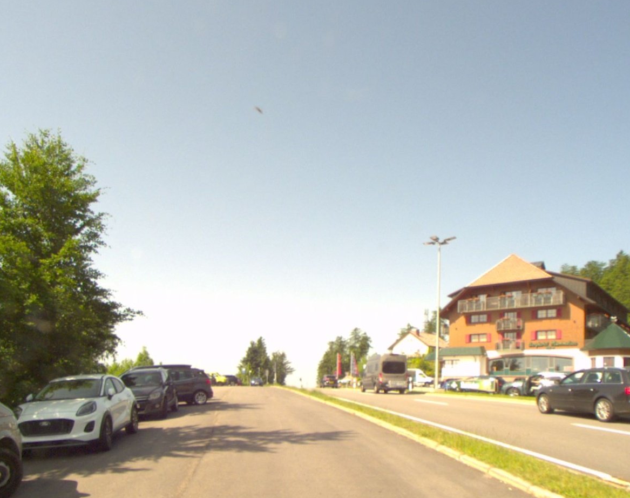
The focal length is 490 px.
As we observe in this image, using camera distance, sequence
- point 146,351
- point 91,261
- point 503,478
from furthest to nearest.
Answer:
point 146,351 > point 91,261 > point 503,478

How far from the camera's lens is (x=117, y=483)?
660 centimetres

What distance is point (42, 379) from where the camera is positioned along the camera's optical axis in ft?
43.5

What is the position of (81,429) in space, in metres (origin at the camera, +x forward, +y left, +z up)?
(8.21, 4.27, -3.19)

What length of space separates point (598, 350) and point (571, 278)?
10509 mm

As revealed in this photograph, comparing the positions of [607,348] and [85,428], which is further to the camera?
[607,348]

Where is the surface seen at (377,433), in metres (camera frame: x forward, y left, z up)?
(11.27, -1.50, -4.38)

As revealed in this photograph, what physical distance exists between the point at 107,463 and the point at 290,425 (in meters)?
5.72

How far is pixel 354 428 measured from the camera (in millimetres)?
12256

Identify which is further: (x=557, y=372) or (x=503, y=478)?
(x=557, y=372)

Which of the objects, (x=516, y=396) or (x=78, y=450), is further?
(x=516, y=396)

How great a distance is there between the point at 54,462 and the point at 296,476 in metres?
5.10

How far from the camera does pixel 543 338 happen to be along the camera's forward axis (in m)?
67.4

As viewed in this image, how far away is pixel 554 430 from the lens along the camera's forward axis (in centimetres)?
1141

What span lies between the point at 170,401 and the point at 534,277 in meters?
62.8

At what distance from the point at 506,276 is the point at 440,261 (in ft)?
132

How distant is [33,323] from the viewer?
14210mm

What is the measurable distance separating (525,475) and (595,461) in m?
2.29

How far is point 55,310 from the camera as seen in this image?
548 inches

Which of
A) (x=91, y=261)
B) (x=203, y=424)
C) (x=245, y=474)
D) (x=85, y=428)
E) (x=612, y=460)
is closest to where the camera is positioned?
(x=245, y=474)

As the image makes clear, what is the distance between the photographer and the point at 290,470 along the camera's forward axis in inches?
281

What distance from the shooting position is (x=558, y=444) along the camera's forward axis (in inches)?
366

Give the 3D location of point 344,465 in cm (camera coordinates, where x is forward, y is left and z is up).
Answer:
(752, -50, -349)
